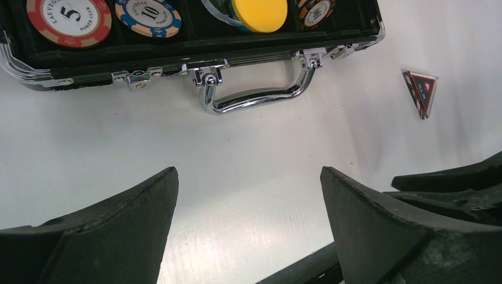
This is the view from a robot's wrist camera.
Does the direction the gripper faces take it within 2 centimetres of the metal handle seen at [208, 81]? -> No
